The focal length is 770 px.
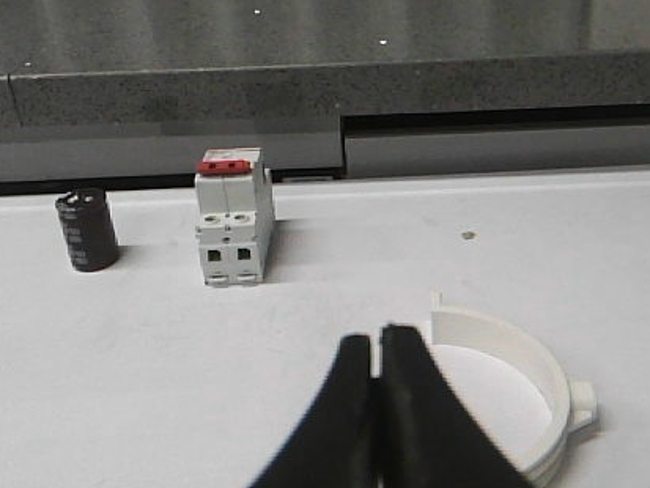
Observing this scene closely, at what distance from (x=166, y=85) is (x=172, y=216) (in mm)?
93

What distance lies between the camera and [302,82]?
545 millimetres

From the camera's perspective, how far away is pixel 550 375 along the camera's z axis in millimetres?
368

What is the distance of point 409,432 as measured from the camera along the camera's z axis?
0.087 m

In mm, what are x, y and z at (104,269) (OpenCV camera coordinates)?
(-141, 16, 512)

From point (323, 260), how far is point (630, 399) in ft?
0.674

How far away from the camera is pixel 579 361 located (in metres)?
0.397

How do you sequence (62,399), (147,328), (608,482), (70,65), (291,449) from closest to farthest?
(291,449) → (608,482) → (62,399) → (147,328) → (70,65)

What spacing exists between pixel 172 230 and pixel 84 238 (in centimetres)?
6.9

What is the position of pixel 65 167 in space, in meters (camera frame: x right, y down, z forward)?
(-0.196, -0.059, 0.600)

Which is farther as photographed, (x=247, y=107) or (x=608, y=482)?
(x=247, y=107)

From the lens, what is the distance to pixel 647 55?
0.517m

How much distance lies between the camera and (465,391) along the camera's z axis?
387mm

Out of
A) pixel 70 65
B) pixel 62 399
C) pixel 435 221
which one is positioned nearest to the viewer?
pixel 62 399

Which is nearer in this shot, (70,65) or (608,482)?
(608,482)

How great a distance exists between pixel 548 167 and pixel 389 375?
520 mm

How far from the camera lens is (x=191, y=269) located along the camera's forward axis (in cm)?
50.4

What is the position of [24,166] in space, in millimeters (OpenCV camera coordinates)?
(-227, -60, 603)

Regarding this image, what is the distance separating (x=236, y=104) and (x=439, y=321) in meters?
0.238

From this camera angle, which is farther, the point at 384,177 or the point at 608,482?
the point at 384,177

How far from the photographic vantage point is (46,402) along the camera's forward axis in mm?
407

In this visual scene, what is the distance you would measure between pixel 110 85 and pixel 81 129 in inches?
1.87

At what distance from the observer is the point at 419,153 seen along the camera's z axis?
591mm
